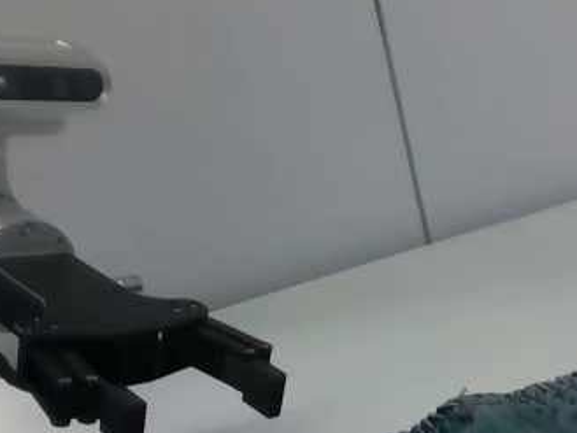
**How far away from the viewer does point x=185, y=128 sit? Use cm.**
~82.9 centimetres.

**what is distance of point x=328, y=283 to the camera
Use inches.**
~34.0 inches.

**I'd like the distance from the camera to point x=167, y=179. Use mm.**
~837 millimetres.

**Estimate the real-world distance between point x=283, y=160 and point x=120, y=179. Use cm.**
~13.0 centimetres.

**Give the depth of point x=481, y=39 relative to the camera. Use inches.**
~33.8 inches.

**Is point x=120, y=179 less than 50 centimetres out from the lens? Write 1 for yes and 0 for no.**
0

